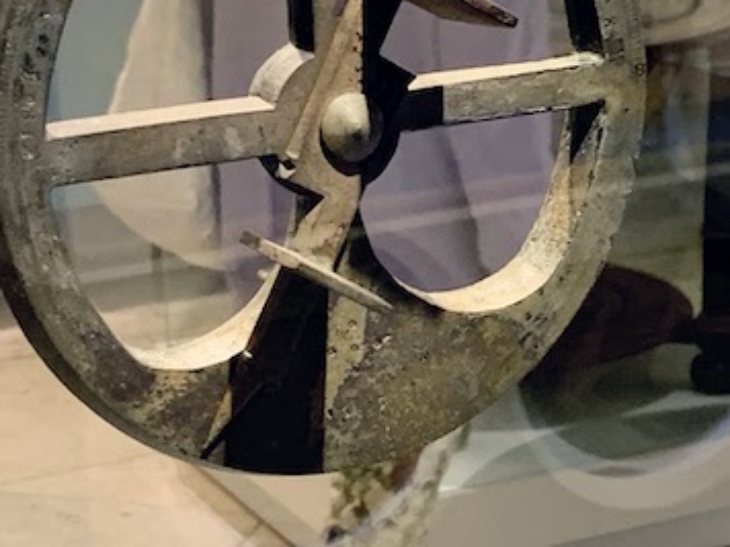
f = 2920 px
Q1. What would you say the width of the central pivot bolt is? Roughly is fine.
A1. 2 cm

